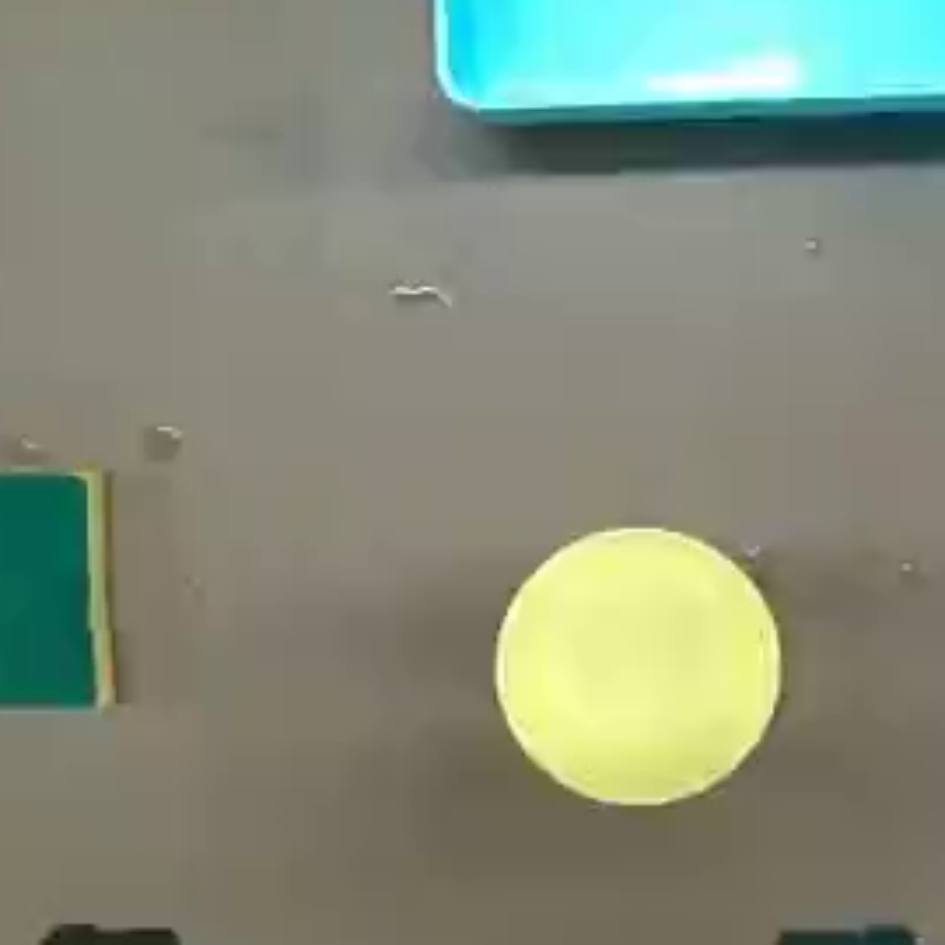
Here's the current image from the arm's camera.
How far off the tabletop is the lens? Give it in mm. 601
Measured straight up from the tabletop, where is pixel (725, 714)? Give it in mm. 30
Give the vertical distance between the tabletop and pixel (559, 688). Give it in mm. 21
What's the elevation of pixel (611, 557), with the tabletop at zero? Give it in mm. 32
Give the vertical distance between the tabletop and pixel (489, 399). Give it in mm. 0
